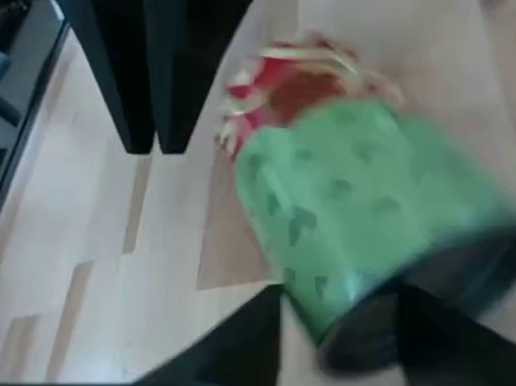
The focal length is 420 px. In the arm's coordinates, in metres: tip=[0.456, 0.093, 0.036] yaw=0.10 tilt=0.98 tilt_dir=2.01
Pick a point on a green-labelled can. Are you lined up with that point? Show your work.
Green-labelled can: at (379, 213)
Where the gripper would land if it went straight down: (339, 302)
Offset right in the picture ≈ 0.018 m
Offset up in the picture ≈ 0.009 m
Picture right, in the arm's axes = (cos(yaw), sin(yaw)) = (cos(0.10), sin(0.10)) = (0.995, 0.100)
Picture up, in the arm's axes = (-sin(yaw), cos(yaw)) = (-0.100, 0.995)
Move = offset right · picture right + offset up · picture up = 0.018 · (0.995, 0.100) + 0.009 · (-0.100, 0.995) = (0.017, 0.011) m
New position = tip + move = (0.456, 0.093) + (0.017, 0.011) = (0.473, 0.104) m
Length of the move = √(0.017² + 0.011²) = 0.02025 m
Lined up (within 0.02 m)? 0.02025 ≥ 0.02, so no
